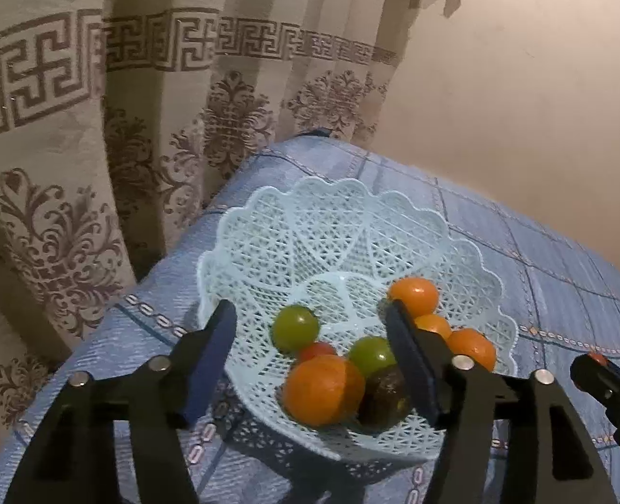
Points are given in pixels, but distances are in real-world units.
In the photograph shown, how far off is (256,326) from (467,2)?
45.77 inches

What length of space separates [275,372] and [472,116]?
109.1cm

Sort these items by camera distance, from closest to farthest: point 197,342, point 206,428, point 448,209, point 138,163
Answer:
1. point 197,342
2. point 206,428
3. point 138,163
4. point 448,209

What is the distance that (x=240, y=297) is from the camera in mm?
182

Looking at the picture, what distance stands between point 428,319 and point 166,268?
7.75 inches

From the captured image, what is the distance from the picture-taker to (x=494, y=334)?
0.180m

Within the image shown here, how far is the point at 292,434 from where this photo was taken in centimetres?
10.4

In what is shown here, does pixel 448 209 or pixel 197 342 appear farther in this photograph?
pixel 448 209

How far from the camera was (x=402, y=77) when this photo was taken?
0.895 metres

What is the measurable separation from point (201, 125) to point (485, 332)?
277 mm

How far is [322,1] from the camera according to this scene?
1.221 ft

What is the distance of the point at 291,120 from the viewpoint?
0.519 m

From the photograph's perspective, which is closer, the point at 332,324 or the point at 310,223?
the point at 332,324

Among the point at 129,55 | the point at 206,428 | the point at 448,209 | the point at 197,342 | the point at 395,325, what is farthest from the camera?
the point at 448,209

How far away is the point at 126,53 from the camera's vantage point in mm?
169

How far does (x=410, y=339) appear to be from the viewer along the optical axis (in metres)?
0.090

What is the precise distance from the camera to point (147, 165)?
0.780 feet

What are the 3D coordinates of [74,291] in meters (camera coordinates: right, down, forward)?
(-0.155, 0.029, 0.148)

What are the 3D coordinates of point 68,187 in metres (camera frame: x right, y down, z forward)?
(-0.131, -0.032, 0.117)

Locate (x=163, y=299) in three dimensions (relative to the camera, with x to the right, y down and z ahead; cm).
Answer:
(-10.4, 3.5, 19.0)

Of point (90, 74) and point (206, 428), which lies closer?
point (90, 74)

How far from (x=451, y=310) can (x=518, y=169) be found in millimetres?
1033

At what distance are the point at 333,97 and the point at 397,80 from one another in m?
0.503
